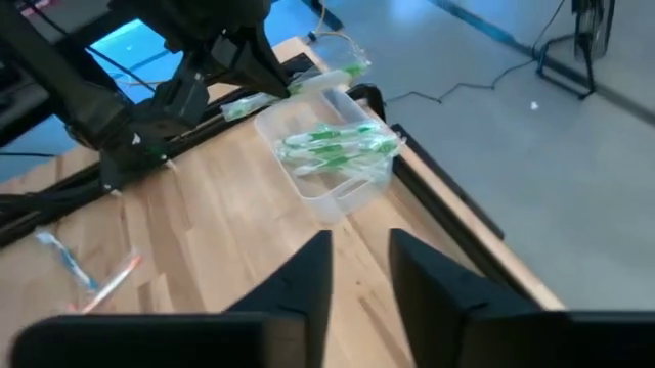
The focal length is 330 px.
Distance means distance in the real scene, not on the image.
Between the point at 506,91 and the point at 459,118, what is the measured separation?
0.29m

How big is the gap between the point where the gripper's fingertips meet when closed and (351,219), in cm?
35.6

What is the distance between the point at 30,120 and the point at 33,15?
26.9 centimetres

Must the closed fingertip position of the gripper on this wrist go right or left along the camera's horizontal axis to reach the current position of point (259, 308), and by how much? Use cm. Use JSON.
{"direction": "left", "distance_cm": 2.4}

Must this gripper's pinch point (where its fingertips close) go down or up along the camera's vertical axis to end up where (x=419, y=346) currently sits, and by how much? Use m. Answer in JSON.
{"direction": "down", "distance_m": 0.021}

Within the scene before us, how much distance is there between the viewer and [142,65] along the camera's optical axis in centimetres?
258.0

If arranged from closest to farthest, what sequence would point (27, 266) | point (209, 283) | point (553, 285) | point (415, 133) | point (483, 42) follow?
point (209, 283) < point (27, 266) < point (553, 285) < point (415, 133) < point (483, 42)

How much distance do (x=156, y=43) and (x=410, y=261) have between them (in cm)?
329.1

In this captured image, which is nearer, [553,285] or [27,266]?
[27,266]

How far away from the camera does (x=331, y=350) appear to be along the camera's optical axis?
1.225 ft

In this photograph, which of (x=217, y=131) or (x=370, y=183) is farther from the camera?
(x=217, y=131)

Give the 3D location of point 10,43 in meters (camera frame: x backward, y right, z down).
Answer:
(-0.387, -0.382, -0.167)

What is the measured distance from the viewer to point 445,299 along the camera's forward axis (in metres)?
0.06

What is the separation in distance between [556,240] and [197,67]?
136.2 centimetres

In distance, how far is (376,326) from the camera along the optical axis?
1.238 feet

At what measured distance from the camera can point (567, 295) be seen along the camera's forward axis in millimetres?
1099

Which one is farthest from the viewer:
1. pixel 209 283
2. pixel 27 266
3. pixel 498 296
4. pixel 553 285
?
pixel 553 285

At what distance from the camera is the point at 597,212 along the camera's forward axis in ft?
4.01

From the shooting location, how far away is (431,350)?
7.1 centimetres

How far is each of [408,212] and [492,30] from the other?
1.95 m

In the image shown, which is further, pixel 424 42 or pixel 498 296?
pixel 424 42

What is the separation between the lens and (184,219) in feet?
1.73

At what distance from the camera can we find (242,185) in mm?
540

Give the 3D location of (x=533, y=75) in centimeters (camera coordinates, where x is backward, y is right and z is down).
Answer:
(-166.0, 101.3, -55.5)

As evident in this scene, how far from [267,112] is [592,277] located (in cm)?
120.5

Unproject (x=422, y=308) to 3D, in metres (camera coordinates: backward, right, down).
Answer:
(-0.075, 0.020, 0.028)

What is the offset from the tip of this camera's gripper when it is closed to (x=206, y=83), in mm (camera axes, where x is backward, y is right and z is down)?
(-137, -106, -94)
